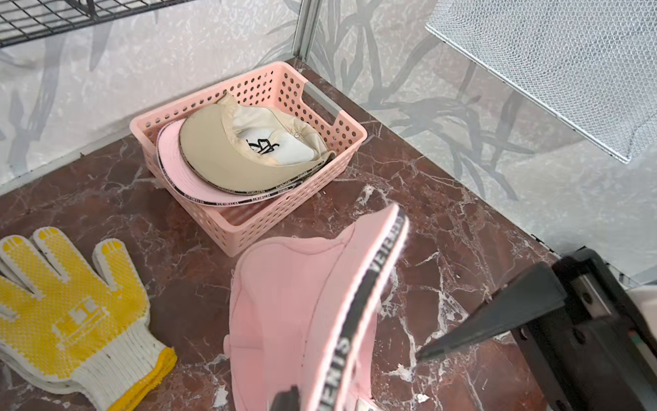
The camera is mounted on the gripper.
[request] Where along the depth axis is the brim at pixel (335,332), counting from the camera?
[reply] Maybe 76 mm.
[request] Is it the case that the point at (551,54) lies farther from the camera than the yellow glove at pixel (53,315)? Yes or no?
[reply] Yes
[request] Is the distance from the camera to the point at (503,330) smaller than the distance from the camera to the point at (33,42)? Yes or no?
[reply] Yes
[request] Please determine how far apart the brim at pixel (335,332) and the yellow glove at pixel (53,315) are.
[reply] Close to 397 mm.
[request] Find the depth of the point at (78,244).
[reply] The point at (78,244) sits about 397 mm away.
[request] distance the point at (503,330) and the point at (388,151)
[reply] It comes to 534 mm.
